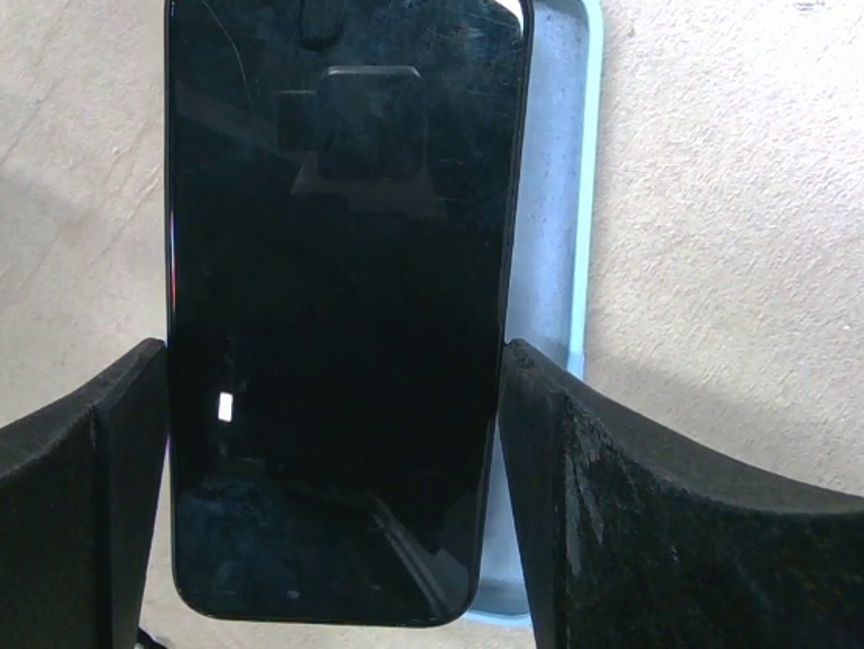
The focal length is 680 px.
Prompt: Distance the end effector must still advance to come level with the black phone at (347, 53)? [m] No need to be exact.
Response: 0.03 m.

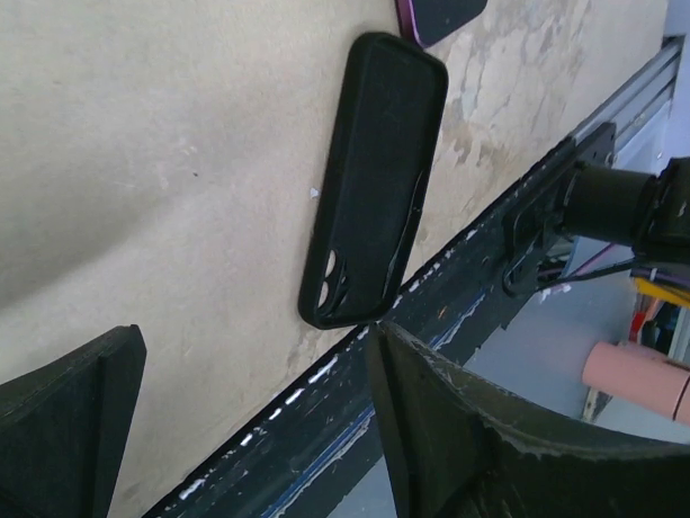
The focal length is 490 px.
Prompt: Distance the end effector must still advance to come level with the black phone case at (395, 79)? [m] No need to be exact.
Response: 0.15 m.

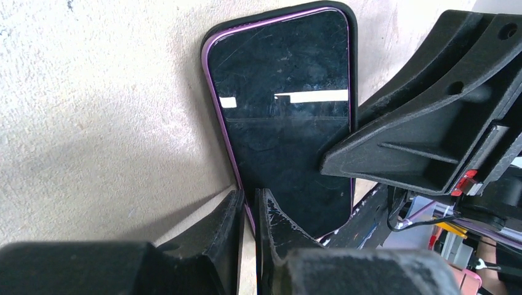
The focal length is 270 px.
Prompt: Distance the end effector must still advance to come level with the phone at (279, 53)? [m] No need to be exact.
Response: 0.03 m.

